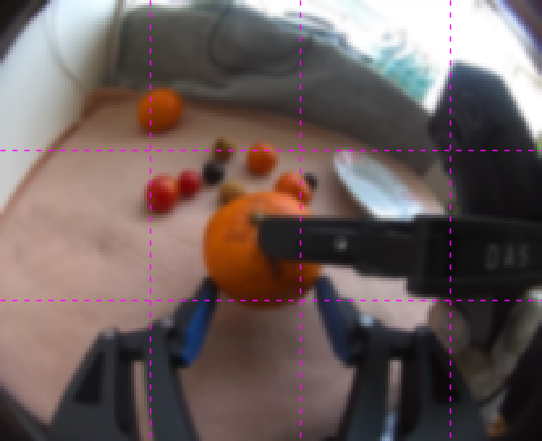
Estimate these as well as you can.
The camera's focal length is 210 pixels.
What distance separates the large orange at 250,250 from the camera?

9.7 cm

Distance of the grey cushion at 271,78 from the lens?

28.7 cm

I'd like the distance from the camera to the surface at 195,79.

28.2 cm

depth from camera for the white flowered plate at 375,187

31.6 cm

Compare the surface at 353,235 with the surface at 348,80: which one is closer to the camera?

the surface at 353,235

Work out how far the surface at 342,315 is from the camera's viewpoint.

8.0 cm

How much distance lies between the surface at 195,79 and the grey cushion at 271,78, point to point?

13.3 cm

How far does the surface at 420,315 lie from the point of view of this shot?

17.5 cm

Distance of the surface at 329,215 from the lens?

23.4 cm

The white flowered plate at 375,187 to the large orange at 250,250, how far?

30.1 cm

